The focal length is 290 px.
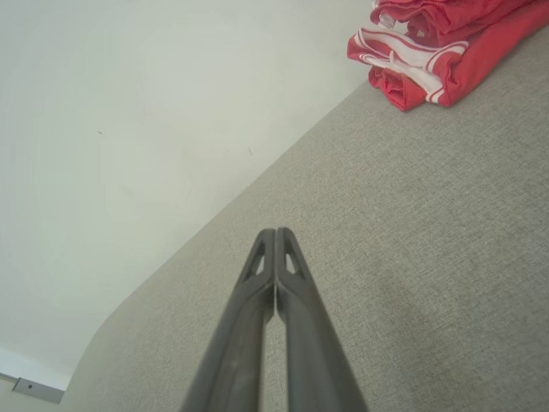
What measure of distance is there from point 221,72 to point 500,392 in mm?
605

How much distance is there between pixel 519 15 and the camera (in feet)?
0.734

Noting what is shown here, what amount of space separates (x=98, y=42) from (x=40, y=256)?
0.566 metres

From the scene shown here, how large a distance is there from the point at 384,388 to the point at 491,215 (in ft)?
0.378

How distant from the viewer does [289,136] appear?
0.636m

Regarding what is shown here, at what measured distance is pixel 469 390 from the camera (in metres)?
0.120

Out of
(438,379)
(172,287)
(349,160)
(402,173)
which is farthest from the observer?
(172,287)

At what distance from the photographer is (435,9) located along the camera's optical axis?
238 mm

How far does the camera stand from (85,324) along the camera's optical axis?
88.7 centimetres

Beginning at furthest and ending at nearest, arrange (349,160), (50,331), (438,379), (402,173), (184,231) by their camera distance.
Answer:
1. (50,331)
2. (184,231)
3. (349,160)
4. (402,173)
5. (438,379)

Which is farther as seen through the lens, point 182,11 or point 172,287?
point 182,11

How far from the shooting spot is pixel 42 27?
0.532m

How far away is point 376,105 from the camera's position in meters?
0.343

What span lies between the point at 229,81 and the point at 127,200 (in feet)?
1.191

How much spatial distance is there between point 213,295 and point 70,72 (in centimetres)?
53.9

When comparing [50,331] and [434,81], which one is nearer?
[434,81]

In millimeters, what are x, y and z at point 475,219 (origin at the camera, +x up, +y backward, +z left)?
(-8, -166, -120)

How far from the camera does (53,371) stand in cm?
99.8

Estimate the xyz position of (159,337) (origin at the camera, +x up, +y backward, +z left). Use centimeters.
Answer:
(-15.5, -33.4, 13.6)

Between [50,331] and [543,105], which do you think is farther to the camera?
[50,331]

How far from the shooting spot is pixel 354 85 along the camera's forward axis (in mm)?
591

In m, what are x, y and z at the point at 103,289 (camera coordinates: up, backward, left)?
(-0.239, -0.823, 0.489)

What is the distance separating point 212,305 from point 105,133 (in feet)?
1.648
